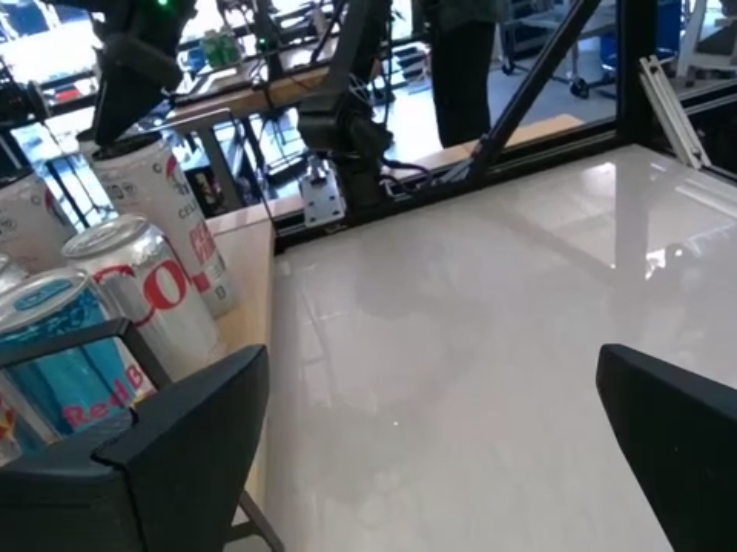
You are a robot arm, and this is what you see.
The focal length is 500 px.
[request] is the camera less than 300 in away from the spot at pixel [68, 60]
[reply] yes
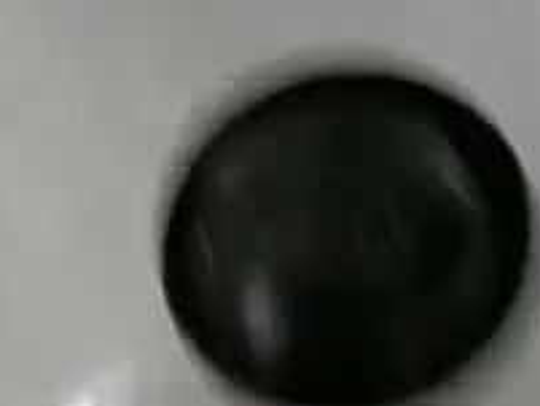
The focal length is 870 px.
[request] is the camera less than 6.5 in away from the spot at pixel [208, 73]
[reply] no
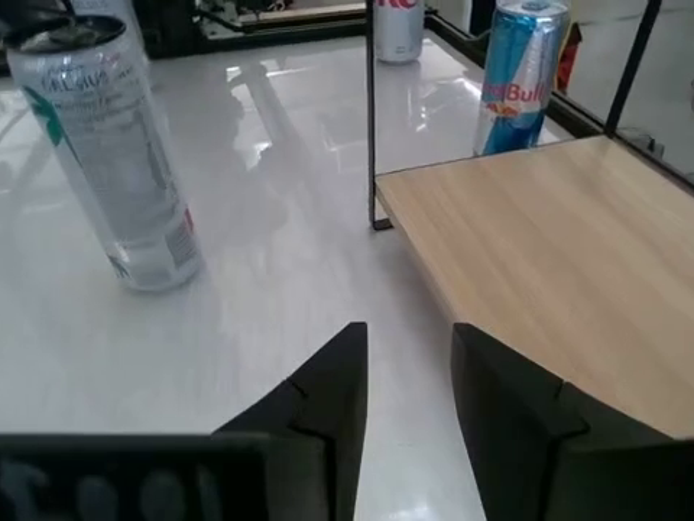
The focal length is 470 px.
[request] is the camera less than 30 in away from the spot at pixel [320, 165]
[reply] yes
